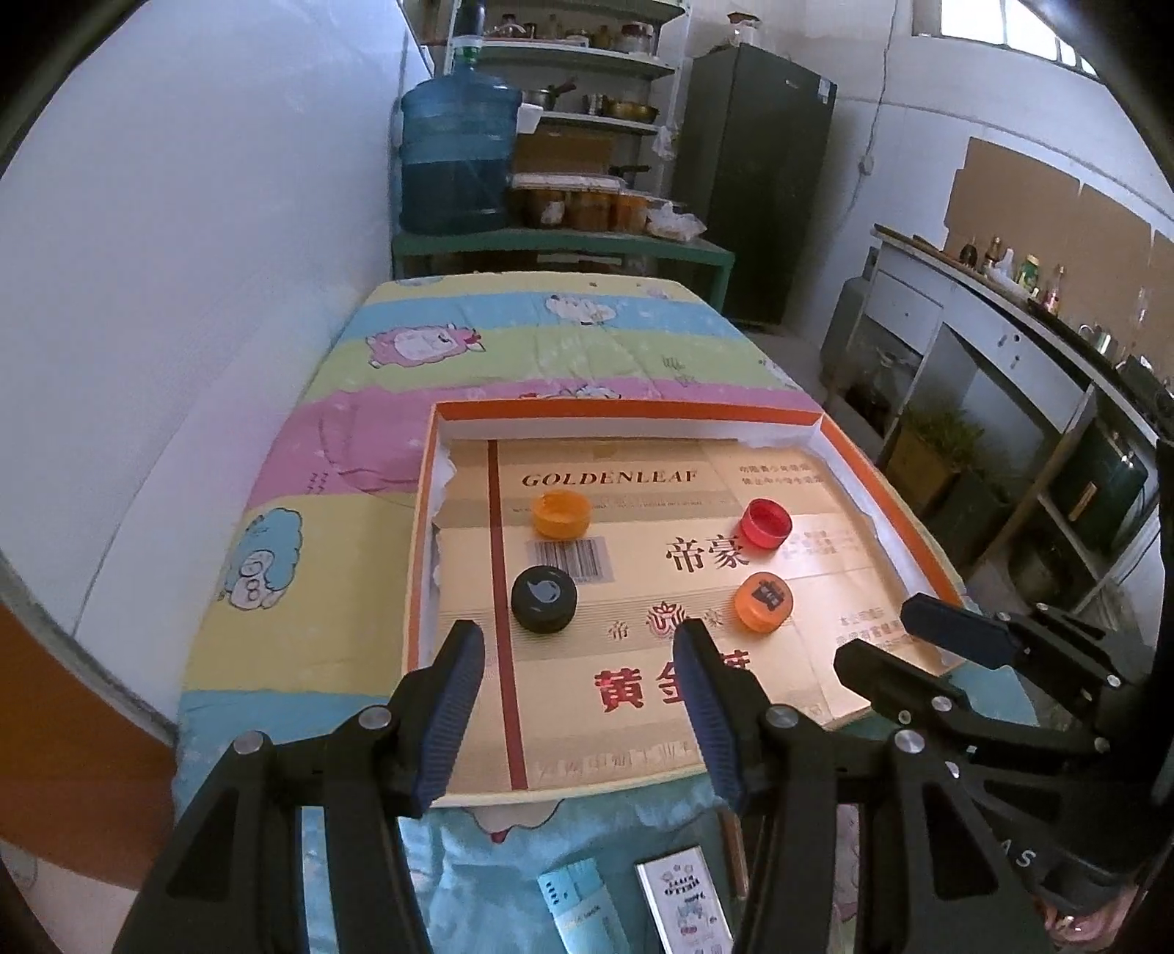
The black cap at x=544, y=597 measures 2.9 centimetres across.
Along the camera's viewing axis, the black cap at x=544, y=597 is 19.5 centimetres out.
